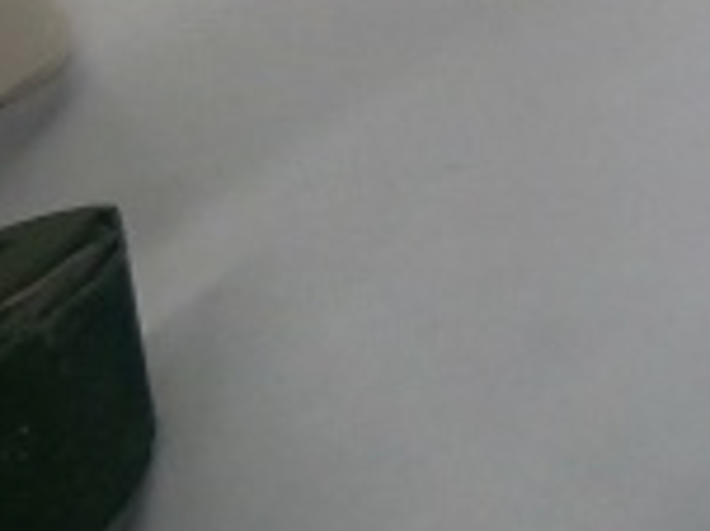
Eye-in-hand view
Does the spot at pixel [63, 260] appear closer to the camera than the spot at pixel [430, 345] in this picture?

yes

